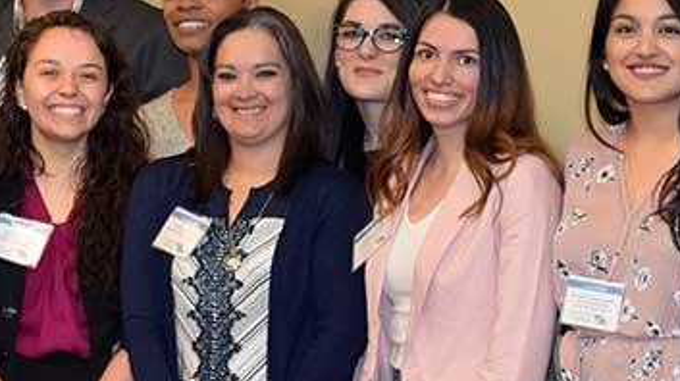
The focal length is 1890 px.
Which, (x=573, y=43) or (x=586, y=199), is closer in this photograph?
(x=586, y=199)

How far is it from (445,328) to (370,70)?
0.76 meters

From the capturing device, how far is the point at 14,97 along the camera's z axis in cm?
417

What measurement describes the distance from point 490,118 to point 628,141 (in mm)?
282

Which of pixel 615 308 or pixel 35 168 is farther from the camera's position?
pixel 35 168

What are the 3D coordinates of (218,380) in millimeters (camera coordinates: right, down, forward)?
(-237, 372, 3739)

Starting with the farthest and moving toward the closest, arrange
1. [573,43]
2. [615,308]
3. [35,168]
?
[573,43] → [35,168] → [615,308]

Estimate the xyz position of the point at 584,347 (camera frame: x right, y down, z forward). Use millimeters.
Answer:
(450, 290, 3471)

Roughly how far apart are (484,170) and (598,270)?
0.32 metres

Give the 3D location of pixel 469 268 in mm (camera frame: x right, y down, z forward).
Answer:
(246, 149, 3605)

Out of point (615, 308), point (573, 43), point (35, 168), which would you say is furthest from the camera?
point (573, 43)

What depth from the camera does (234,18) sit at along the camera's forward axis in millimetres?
3978

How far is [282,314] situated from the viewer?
373 centimetres

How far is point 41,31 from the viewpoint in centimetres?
416

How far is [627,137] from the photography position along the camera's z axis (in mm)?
3618

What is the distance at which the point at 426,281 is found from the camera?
3.62m

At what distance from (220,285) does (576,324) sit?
0.74 m

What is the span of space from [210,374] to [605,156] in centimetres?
88

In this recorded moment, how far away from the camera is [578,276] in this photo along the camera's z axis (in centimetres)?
349

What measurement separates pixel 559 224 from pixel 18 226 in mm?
1171

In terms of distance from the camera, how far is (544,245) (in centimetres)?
358

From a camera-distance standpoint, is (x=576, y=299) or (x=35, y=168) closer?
(x=576, y=299)

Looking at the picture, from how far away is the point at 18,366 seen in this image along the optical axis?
400 centimetres
